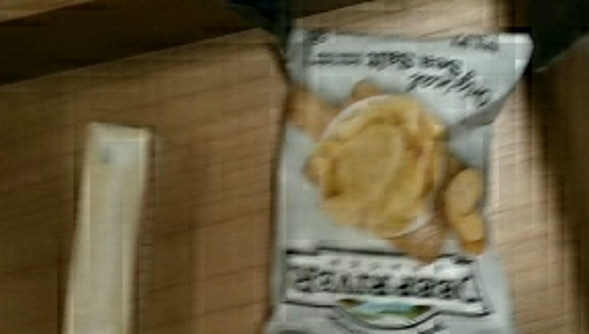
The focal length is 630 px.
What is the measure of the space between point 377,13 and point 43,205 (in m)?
0.218

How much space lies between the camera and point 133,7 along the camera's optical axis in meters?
0.300

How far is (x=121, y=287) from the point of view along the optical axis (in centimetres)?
31.6

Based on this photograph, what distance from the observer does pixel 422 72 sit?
30.6 centimetres

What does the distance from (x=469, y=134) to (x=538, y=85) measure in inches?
2.40

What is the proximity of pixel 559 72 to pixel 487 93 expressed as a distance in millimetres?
42

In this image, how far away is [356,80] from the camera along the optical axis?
1.034 ft

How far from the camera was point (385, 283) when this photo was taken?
304mm

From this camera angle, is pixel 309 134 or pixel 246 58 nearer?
pixel 309 134

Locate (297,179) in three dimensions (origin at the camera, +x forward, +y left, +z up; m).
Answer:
(0.325, -0.002, -0.006)

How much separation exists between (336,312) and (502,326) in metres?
0.079

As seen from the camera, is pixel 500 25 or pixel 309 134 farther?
pixel 500 25

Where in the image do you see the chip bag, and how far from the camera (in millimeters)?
(395, 205), 299 millimeters

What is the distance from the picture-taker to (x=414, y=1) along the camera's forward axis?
0.360 m

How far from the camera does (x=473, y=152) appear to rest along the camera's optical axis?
1.062 feet

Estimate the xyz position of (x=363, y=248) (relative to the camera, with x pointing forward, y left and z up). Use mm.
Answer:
(306, -33, -40)

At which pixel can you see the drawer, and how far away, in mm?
(203, 183), 352 mm

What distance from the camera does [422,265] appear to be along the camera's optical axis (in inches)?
11.76
